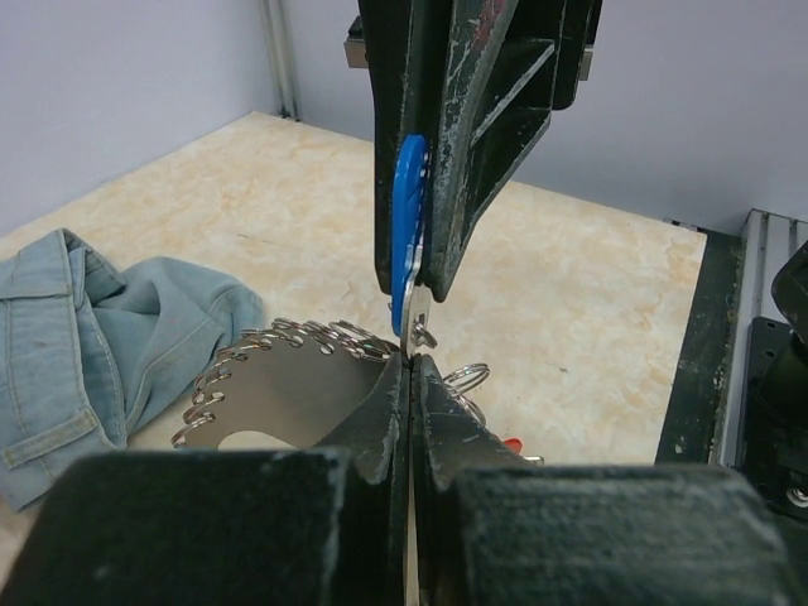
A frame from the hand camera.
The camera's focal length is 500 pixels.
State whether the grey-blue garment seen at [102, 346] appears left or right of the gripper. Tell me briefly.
From the hand's current position, the grey-blue garment seen at [102, 346] is to the left.

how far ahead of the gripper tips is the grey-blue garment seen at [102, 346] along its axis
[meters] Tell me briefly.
The approach-axis offset between the TCP and the grey-blue garment seen at [102, 346] is 0.136 m.

